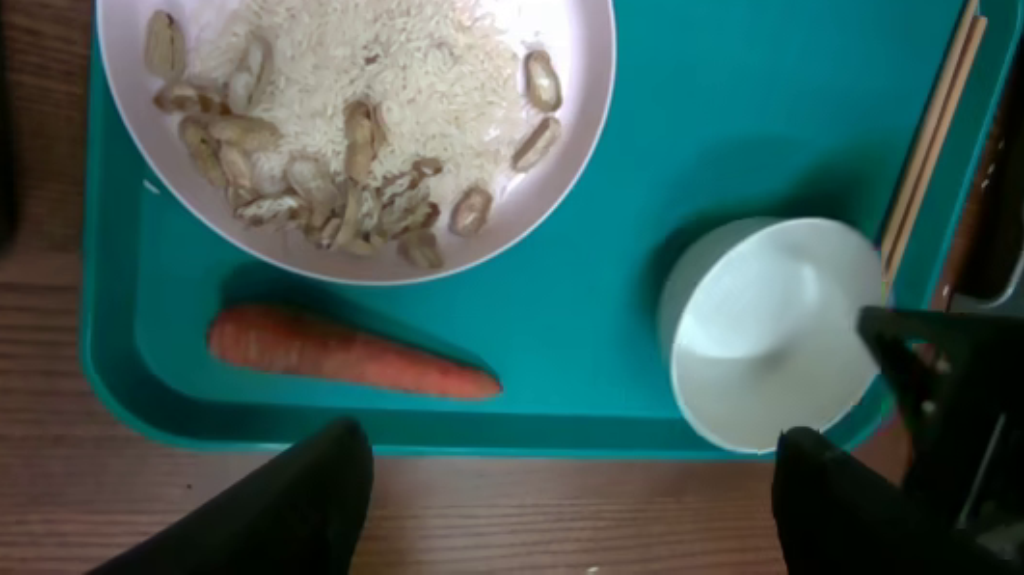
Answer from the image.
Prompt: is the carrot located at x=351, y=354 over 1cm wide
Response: Yes

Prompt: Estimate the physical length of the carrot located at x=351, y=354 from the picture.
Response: 12.3cm

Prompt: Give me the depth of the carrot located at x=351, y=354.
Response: 26.4cm

